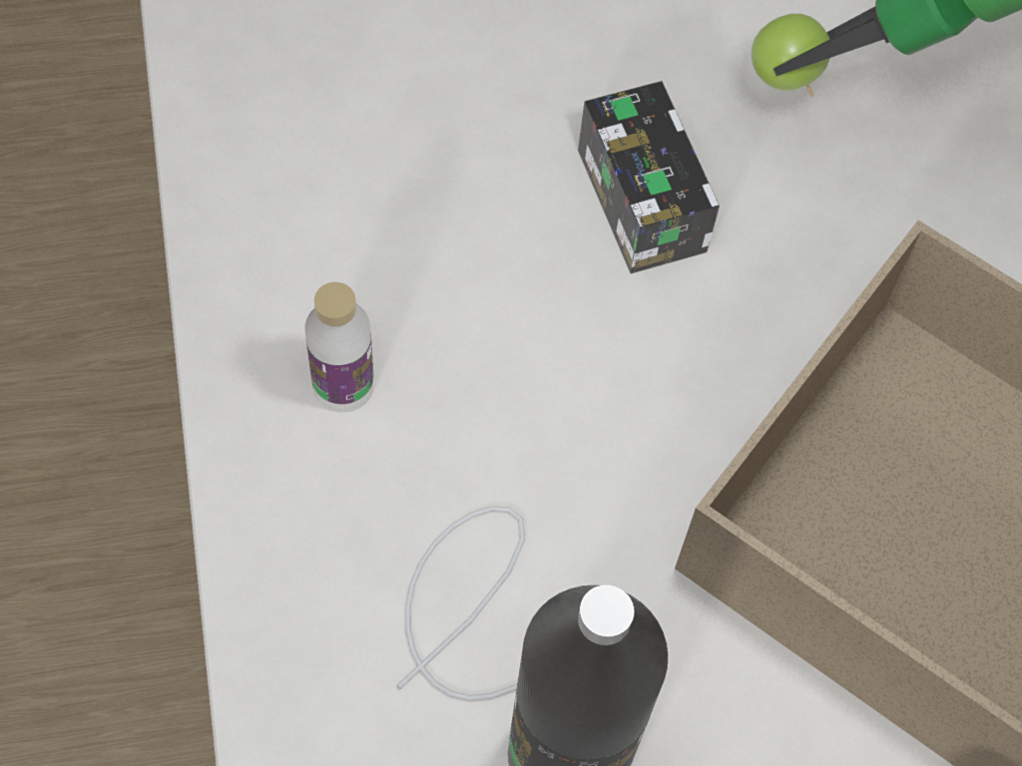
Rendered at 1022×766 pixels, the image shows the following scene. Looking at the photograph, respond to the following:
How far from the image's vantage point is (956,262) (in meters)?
1.343

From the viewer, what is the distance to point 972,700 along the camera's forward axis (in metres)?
1.178

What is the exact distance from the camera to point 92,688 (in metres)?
2.115

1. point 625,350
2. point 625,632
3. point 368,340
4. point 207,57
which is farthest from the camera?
point 207,57

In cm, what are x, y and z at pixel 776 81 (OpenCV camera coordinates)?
(20.6, -23.4, 137.4)

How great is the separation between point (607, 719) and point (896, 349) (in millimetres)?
513

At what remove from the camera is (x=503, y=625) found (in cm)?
131.3

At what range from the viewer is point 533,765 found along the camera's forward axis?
1.175m

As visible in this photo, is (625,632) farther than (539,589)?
No

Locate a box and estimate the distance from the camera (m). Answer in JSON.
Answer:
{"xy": [647, 177], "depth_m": 1.408}

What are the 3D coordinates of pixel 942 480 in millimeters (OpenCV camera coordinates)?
(336, 76, 1377)

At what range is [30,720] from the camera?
2.095 m

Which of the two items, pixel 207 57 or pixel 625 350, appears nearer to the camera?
pixel 625 350

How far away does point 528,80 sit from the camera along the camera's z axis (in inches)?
60.45

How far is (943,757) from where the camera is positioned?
50.39 inches

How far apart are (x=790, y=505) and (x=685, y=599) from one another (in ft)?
0.376

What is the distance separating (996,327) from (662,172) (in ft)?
0.942

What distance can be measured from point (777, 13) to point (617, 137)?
25.4 cm
